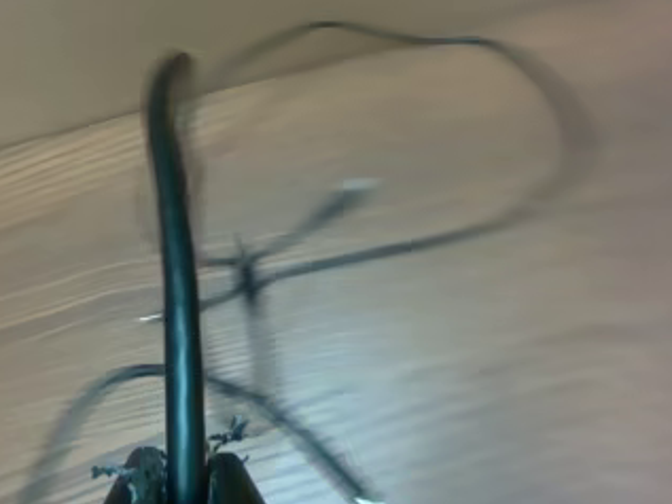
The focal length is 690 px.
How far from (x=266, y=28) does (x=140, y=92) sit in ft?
0.36

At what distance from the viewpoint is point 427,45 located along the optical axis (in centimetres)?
56.7

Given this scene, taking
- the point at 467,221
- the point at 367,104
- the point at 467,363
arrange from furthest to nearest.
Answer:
the point at 367,104 > the point at 467,221 > the point at 467,363

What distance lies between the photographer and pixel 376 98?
0.55 metres

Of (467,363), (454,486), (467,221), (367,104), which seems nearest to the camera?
(454,486)

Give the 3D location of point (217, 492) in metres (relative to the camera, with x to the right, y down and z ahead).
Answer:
(-0.013, 0.027, 0.077)

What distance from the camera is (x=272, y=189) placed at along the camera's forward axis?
0.52 m

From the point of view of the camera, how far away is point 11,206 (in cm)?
51.4

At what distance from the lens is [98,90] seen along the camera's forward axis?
0.51m

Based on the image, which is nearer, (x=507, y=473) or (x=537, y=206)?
(x=507, y=473)

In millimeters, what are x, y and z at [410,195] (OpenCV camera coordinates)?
(50, -41, 514)

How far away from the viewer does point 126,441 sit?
0.44m

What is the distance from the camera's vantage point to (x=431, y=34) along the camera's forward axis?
0.57 meters

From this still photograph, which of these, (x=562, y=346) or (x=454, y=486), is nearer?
(x=454, y=486)

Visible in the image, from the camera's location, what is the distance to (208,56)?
1.692 ft

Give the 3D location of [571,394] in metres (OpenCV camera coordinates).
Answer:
(0.140, 0.087, 0.458)

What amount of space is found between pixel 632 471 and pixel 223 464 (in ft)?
1.35

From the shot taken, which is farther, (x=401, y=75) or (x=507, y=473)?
(x=401, y=75)

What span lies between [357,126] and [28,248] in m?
0.27

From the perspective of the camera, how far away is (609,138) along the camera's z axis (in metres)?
0.53

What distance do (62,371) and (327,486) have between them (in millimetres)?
196

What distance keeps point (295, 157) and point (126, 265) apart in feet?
0.50

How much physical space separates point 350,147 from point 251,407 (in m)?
0.21
